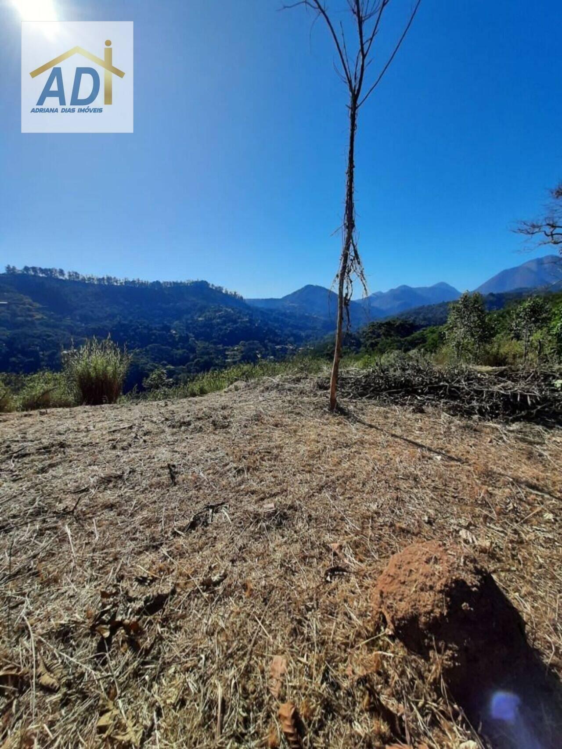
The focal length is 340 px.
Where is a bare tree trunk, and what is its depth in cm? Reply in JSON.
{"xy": [345, 249], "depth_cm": 402.1}
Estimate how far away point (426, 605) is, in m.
1.832
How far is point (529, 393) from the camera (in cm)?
401.9
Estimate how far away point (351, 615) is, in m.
1.991
